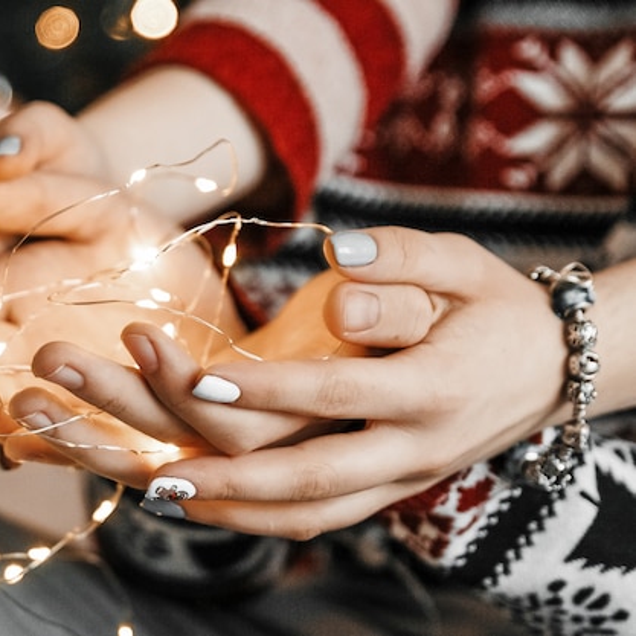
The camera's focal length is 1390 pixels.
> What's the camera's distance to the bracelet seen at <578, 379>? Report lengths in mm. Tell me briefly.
Seen from the camera, the bracelet seen at <578, 379> lies at a depth of 378mm.
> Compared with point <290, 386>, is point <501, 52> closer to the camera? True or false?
False.
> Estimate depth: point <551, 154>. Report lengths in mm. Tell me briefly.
Point <551, 154> has a depth from the camera of 490mm.
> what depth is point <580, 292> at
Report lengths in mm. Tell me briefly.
Point <580, 292> sits 373mm from the camera.
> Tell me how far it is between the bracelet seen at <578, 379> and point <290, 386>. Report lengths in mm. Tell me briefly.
The bracelet seen at <578, 379> and point <290, 386> sit about 93mm from each other.
